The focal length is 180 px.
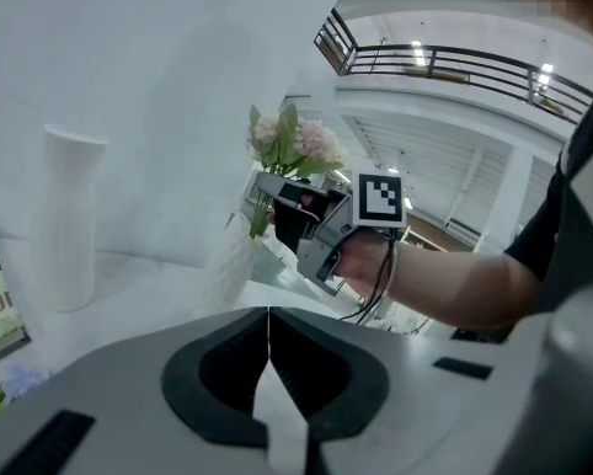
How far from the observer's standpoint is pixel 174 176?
0.986ft

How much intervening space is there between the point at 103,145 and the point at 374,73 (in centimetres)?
360.9

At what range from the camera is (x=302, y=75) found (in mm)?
2035

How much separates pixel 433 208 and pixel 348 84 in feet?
13.124

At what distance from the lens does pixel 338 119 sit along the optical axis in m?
2.886

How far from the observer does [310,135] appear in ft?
0.698

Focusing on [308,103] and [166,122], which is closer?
[166,122]

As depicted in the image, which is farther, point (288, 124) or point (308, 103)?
point (308, 103)

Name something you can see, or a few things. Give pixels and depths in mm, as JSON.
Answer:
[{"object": "ribbed white vessel", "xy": [230, 262], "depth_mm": 249}]

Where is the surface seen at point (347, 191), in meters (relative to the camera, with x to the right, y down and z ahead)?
(0.061, -0.053, 0.212)

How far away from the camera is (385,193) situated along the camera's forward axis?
201 millimetres

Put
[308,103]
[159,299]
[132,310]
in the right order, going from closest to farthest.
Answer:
[132,310]
[159,299]
[308,103]

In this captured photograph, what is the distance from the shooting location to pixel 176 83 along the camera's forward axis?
0.211 meters

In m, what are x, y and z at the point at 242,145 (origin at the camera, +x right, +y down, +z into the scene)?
(-0.117, -0.207, 0.371)

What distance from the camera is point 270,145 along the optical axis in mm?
226

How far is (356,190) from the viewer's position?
0.201 m

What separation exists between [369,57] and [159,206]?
3.821 meters

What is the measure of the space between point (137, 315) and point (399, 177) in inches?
16.37
